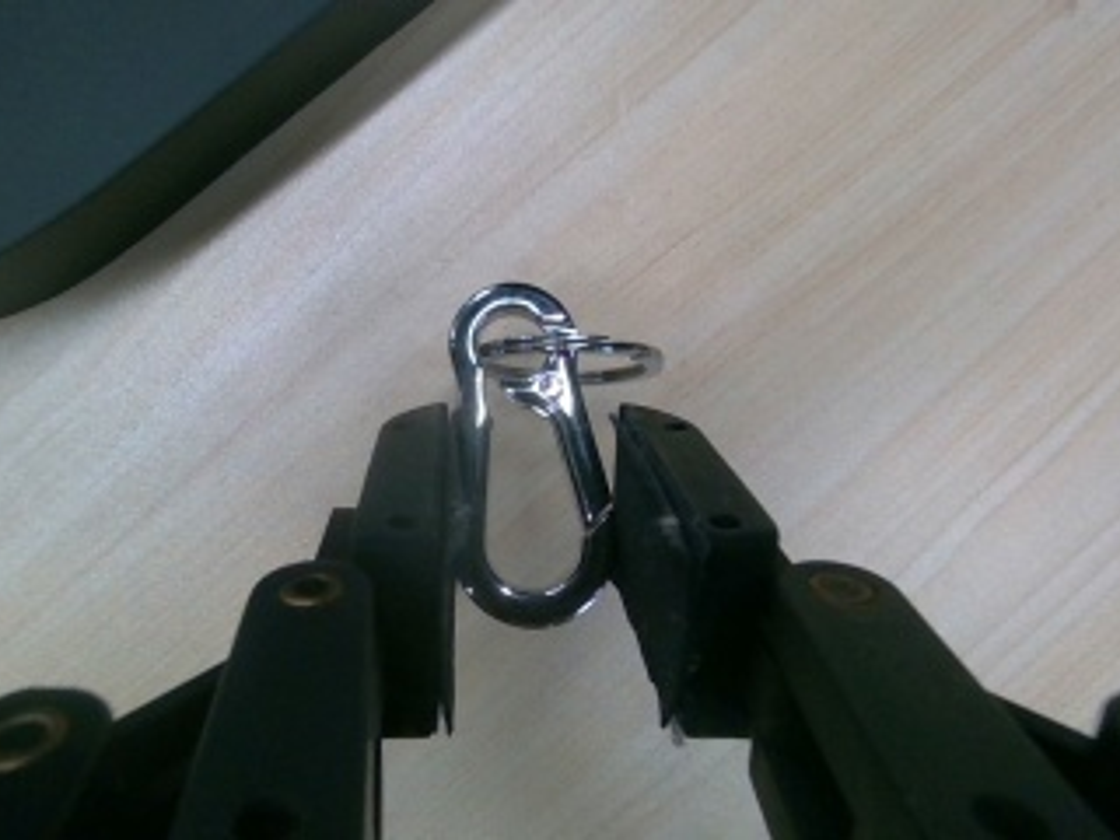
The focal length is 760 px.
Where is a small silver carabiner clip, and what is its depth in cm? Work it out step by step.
Location: (540, 386)
Opposite edges: (489, 610), (565, 308)
Span in the image = √((565 - 489)² + (610 - 308)²) = 311 px
True span ≈ 4.7 cm
Distance = focal length × true span / span in the image = 760 × 4.7 / 311 = 11.5 cm
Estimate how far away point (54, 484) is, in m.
0.136
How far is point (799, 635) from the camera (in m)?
0.068
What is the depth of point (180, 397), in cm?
13.8
